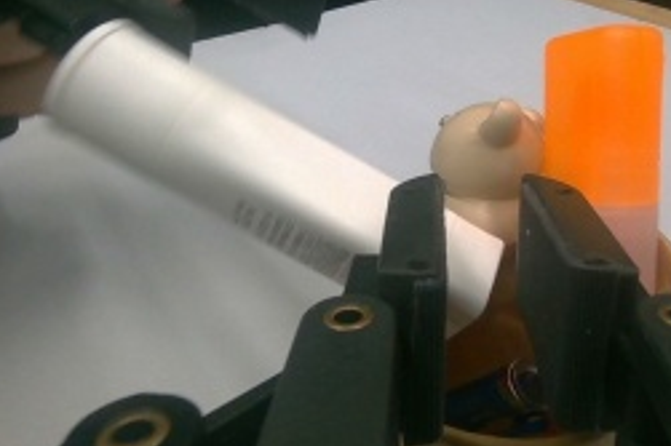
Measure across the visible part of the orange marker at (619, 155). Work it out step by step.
True span: about 2.3 cm
Edge pixels: (544, 154), (661, 157)
Span in pixels = sqrt((661 - 544)^2 + (157 - 154)^2) = 117 px
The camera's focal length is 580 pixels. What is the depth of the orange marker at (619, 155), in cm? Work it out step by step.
Depth = focal length * true span / span in pixels = 580 * 2.3 / 117 = 11.4 cm
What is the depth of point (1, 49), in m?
0.177
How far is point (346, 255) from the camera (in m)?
0.105
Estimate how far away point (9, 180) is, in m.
0.294
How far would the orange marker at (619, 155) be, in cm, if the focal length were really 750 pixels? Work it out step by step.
Depth = focal length * true span / span in pixels = 750 * 2.3 / 117 = 14.7 cm
